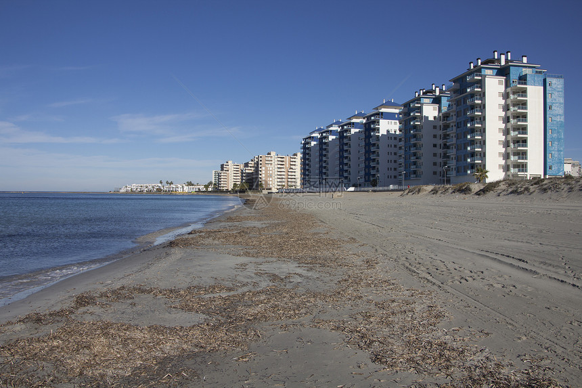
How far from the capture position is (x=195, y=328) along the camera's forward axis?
19.0 feet

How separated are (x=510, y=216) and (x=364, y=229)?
7909 mm

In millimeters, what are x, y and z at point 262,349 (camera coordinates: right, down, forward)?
(-389, 2148, 5012)

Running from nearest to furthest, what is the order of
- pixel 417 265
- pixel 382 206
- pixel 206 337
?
pixel 206 337 < pixel 417 265 < pixel 382 206

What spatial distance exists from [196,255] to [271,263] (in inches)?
142

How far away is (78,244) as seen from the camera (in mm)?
20062

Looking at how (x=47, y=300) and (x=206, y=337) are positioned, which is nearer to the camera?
(x=206, y=337)

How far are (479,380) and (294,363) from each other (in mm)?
2126

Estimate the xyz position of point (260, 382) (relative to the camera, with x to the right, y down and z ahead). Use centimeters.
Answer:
(-34, 216, 413)

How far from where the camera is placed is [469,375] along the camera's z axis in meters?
4.12

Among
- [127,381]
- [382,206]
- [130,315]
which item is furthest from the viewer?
[382,206]

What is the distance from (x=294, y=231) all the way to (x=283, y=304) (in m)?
14.9

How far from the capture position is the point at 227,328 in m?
5.79

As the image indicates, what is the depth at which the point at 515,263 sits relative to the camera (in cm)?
965

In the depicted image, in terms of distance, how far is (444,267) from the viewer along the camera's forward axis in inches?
382

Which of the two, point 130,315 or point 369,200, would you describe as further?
point 369,200

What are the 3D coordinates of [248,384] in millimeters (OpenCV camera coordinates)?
(-479, 2155, 4098)

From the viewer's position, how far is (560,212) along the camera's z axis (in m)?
19.0

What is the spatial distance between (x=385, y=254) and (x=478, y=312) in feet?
20.1

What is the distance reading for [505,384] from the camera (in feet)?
12.9

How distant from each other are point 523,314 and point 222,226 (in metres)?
23.5

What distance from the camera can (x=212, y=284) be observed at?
8984 millimetres

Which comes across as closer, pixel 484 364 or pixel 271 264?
pixel 484 364
